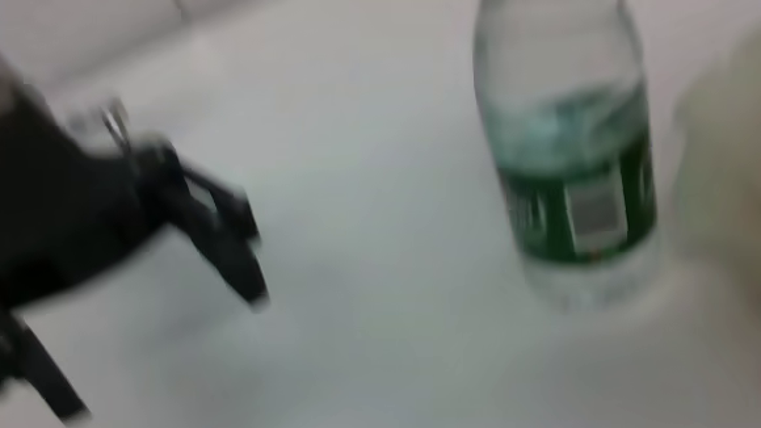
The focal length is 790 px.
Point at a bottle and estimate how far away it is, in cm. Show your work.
Pixel: (562, 97)
Endpoints: (495, 157), (649, 143)
Size in pixels = √((649 − 495)² + (157 − 143)²) = 155 px
Real size ≈ 5.5 cm
Distance from the camera = focal length × real size / size in pixels = 790 × 5.5 / 155 = 28.0 cm
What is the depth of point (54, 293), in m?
0.288
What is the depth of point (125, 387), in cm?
40.5
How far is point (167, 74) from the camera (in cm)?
65.3
